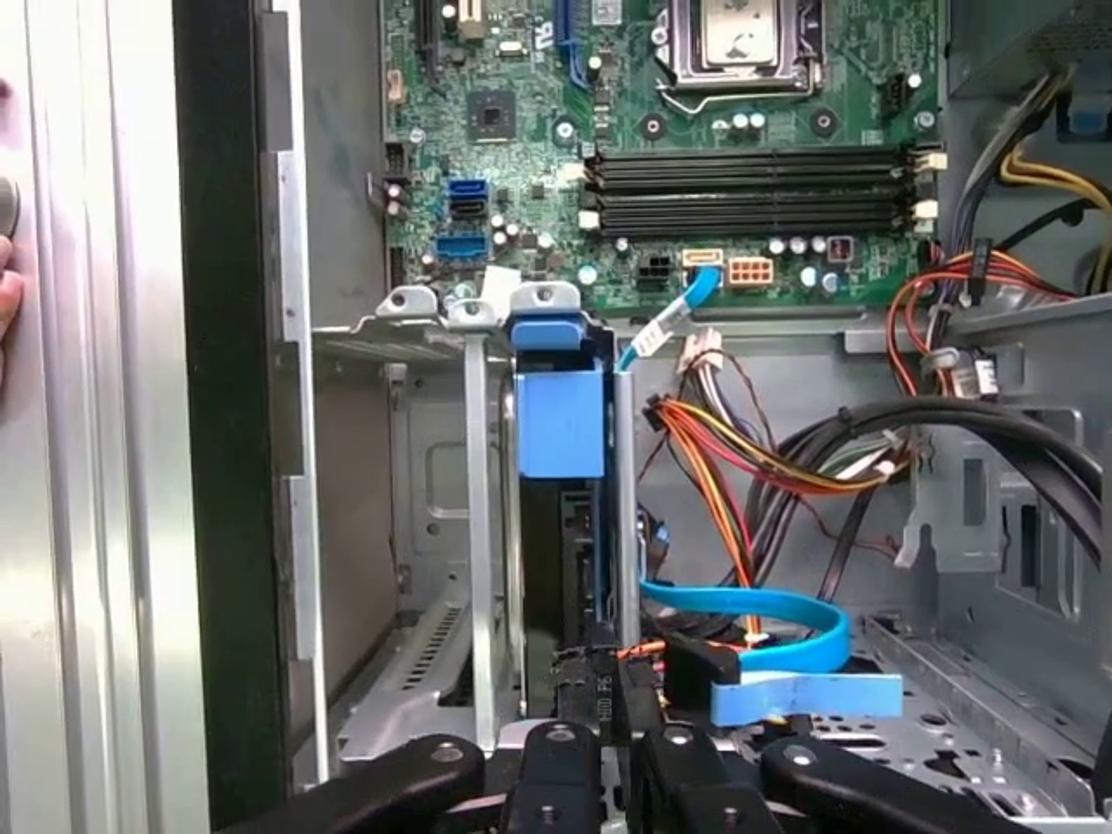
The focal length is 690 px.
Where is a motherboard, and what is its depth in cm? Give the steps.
Location: (612, 146)
Edges: (388, 158), (944, 158)
Span in pixels = 944 − 388 = 556 px
Real span ≈ 23.9 cm
Depth = focal length × real span ÷ span in pixels = 690 × 23.9 ÷ 556 = 29.7 cm
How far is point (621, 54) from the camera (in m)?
0.31
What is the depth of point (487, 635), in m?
0.18
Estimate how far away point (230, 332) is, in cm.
15.8
